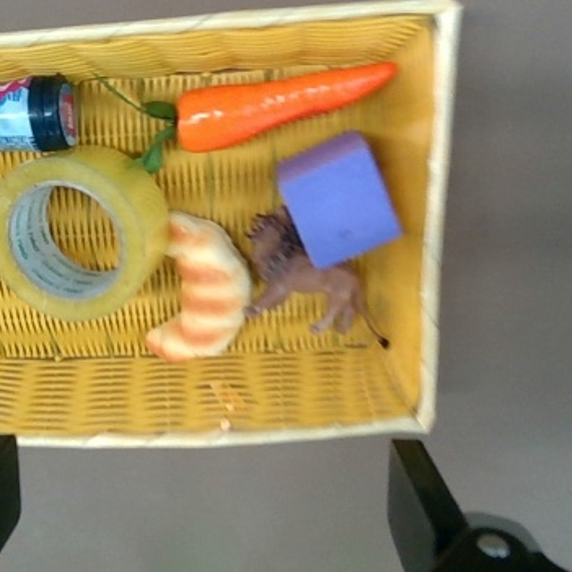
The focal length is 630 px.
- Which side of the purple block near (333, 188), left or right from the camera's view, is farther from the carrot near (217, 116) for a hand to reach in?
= right
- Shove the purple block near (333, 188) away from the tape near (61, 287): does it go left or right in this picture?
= right
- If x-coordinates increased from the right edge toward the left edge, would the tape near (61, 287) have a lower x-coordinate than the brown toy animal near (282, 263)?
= no
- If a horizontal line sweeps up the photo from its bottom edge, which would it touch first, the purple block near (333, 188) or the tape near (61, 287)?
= the tape
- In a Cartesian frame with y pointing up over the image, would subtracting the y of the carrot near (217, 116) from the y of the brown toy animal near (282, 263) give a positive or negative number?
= negative
